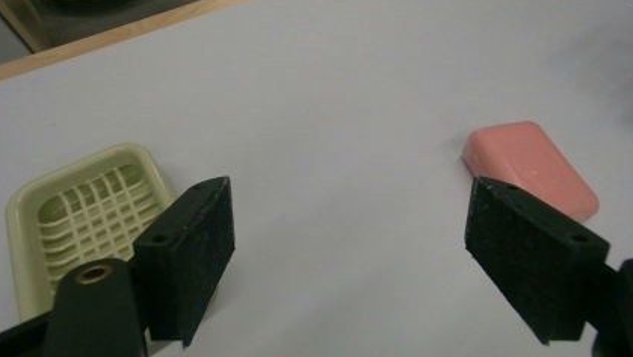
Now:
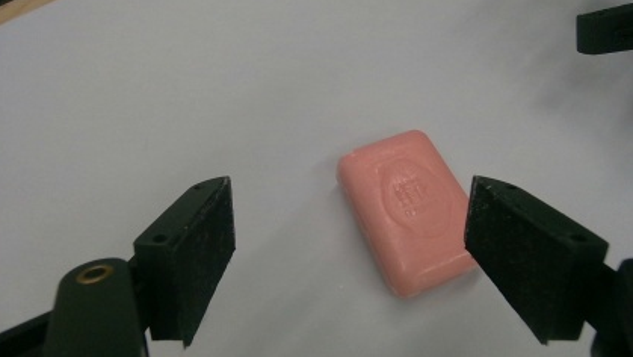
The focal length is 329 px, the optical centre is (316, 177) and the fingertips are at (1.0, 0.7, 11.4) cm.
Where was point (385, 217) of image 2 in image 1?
[512, 172]
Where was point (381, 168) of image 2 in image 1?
[506, 142]
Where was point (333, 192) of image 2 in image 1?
[456, 162]
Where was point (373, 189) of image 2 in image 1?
[502, 154]
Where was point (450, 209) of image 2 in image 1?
[562, 173]
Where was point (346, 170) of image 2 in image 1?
[478, 139]
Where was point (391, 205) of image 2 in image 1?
[516, 165]
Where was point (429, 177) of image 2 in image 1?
[544, 153]
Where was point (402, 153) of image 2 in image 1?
[521, 134]
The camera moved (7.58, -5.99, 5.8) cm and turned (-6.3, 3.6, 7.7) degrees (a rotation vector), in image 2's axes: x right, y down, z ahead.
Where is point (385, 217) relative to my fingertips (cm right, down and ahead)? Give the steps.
Same point in image 1: (512, 172)
Lens distortion: small
Without the rotation = (512, 172) rotated by (6.3, -3.6, -7.7) degrees = (482, 112)
Disparity in y = 112 - 217 = -105 px
Pixels from centre = 112 - 177 = -65 px
Depth = (focal length · move down - pixels from centre · move ahead) / disparity = (329 · (-5.99) - (-65) · 5.8) / (-105) = (-1970.71 - (-377)) / (-105) = -1593.71 / (-105) = 15.2 cm
Right of the camera = (x - centre x) · depth / focal length = (385 - 316) · 15.2 / 329 = 3.2 cm
Down from the camera = (y - centre y) · depth / focal length = (217 - 177) · 15.2 / 329 = 1.8 cm
From the fingertips = (right, down, depth) - fingertips = (3.2, 1.8, 15.2) - (1.0, 0.7, 11.4) = (2.2, 1.1, 3.8) cm
If I closed now, would that point be between the fingertips? no
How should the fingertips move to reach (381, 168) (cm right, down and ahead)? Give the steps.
Same point in image 1: (506, 142)
Lens distortion: small
Without the rotation = (506, 142) rotated by (6.3, -3.6, -7.7) degrees = (475, 83)
Disparity in x = 475 - 381 = 94 px
Pixels from centre = 475 - 316 = 159 px
Depth = (focal length · move right - pixels from centre · move ahead) / disparity = (329 · 7.58 - 159 · 5.8) / 94 = (2493.82 - 922.2) / 94 = 1571.62 / 94 = 16.7 cm
Right of the camera = (x - centre x) · depth / focal length = (381 - 316) · 16.7 / 329 = 3.3 cm
Down from the camera = (y - centre y) · depth / focal length = (168 - 177) · 16.7 / 329 = -0.5 cm
From the fingertips = (right, down, depth) - fingertips = (3.3, -0.5, 16.7) - (1.0, 0.7, 11.4) = (2.3, -1.2, 5.3) cm
If I closed now, would that point be between the fingertips? no
